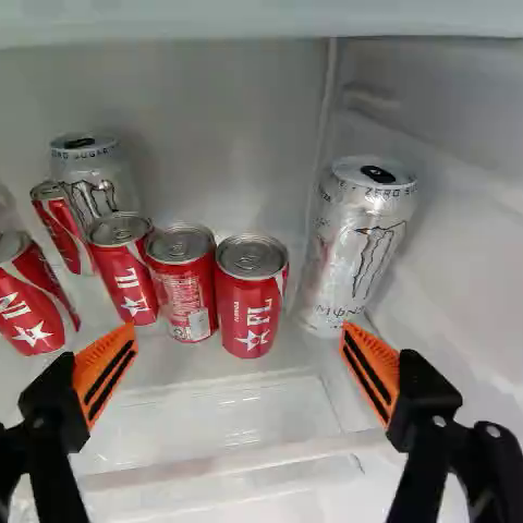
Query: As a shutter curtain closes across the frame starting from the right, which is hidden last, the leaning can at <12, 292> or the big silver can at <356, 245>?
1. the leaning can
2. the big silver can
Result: 1.
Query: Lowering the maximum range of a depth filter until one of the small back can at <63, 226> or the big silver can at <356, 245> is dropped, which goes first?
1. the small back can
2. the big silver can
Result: 1.
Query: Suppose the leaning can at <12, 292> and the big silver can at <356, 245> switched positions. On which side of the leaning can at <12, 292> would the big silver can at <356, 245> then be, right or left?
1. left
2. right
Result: 1.
